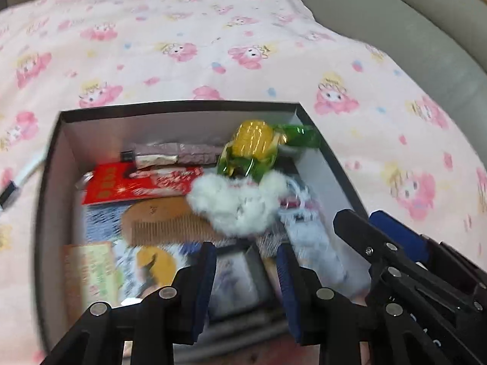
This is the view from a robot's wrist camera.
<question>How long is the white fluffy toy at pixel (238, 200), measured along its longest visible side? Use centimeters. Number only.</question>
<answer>8.6</answer>
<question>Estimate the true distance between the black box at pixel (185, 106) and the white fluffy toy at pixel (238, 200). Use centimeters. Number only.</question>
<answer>11.5</answer>
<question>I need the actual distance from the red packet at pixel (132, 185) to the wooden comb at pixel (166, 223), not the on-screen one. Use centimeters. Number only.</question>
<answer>6.1</answer>
